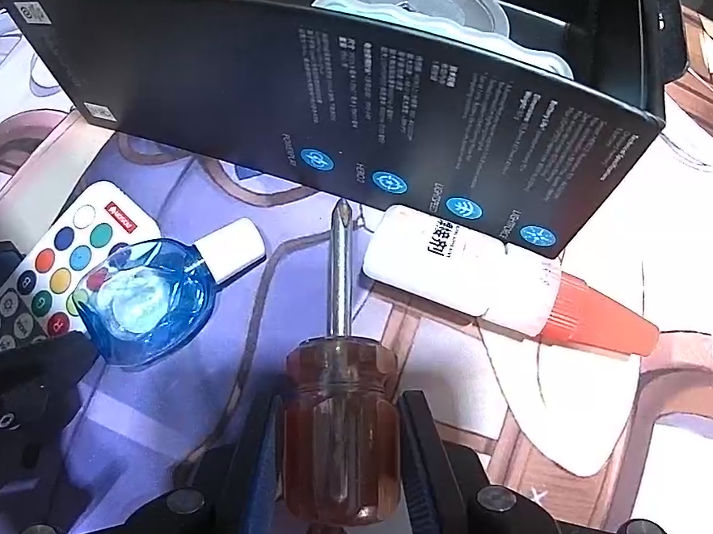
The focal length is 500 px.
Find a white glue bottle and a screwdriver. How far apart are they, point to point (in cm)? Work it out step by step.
White glue bottle: pixel (496, 282), depth ~ 12.0 cm
Screwdriver: pixel (339, 417), depth ~ 10.8 cm
Offset across the image ~ 5.0 cm
Depth offset = 12.0 - 10.8 = 1.2 cm
Total distance = sqrt(offset across the image**2 + depth offset**2) = sqrt(5.0**2 + 1.2**2) = 5.1 cm
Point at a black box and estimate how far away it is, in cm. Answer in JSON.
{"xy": [263, 81], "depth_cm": 11.0}
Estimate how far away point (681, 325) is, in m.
0.132
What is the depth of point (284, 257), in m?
0.146
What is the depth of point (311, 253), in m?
0.146
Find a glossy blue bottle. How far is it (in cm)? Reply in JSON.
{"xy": [145, 304], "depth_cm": 12.9}
